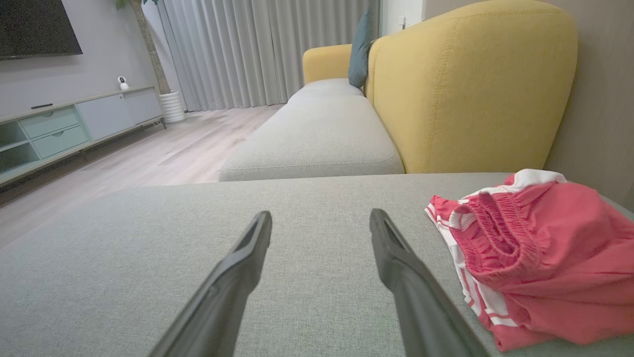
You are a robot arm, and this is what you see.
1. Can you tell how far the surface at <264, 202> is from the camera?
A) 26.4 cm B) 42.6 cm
B) 42.6 cm
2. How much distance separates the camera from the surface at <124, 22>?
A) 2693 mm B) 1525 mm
A) 2693 mm
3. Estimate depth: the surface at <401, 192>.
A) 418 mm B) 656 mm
A) 418 mm
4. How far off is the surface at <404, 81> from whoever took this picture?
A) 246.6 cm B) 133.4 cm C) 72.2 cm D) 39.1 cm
C) 72.2 cm
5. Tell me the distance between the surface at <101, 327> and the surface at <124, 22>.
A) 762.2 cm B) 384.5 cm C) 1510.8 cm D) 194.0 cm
B) 384.5 cm
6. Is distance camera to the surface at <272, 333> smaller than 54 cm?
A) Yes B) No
A) Yes
